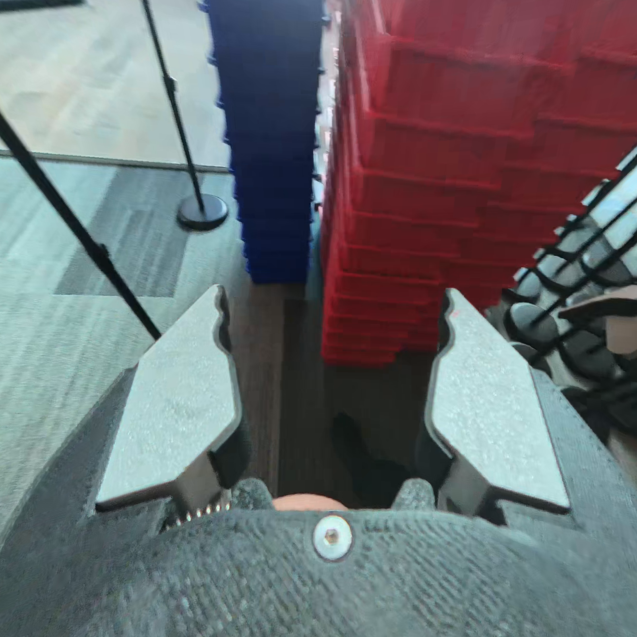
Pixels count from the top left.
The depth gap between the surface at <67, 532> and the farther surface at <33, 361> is 114.1 centimeters.
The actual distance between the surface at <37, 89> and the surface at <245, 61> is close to 225.3 centimeters.
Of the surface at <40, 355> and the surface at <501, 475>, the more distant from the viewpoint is the surface at <40, 355>.
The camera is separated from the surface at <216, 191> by 176.9 centimeters.
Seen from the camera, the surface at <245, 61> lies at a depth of 75.4 centimeters.
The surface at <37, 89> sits 210.6 centimeters from the camera.
